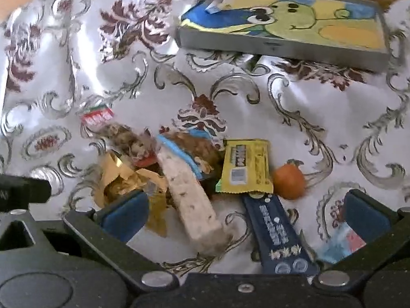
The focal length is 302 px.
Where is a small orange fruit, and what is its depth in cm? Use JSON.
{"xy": [289, 180], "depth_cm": 31.4}
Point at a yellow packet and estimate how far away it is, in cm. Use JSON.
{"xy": [244, 165], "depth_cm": 32.7}
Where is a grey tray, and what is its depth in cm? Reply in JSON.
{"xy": [283, 47], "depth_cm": 45.5}
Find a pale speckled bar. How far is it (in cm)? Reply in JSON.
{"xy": [191, 199], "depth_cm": 26.3}
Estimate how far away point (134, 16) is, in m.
0.523
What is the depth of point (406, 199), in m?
0.290
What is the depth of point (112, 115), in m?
0.406
